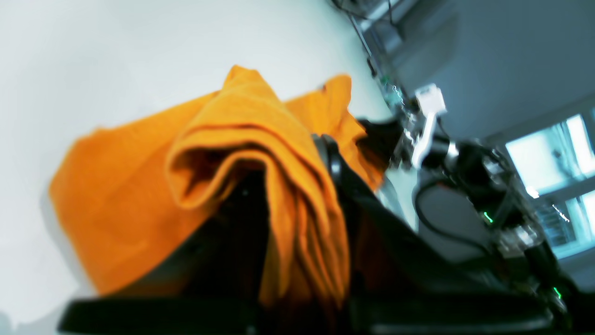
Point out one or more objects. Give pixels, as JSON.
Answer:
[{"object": "cloth", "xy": [251, 126]}]

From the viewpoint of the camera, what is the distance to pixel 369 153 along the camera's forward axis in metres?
0.421
